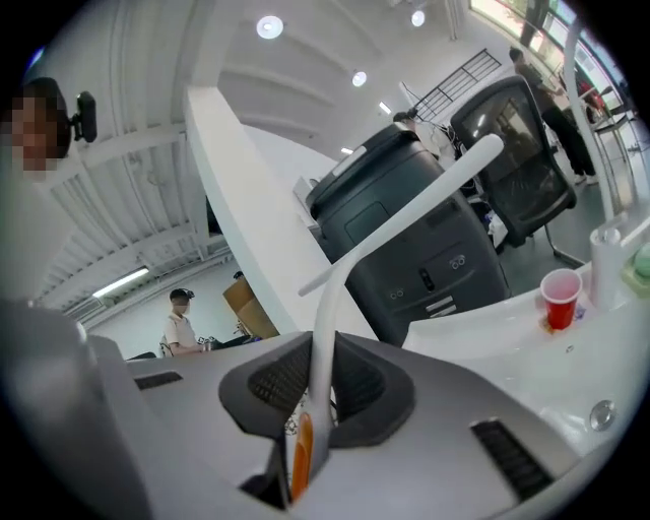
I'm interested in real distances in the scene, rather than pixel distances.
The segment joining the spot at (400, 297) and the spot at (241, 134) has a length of 1005 mm.
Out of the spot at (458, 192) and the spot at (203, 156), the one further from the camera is the spot at (203, 156).
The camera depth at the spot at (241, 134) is 571 mm.
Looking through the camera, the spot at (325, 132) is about 4943 mm away.
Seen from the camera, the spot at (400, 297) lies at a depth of 513 mm.
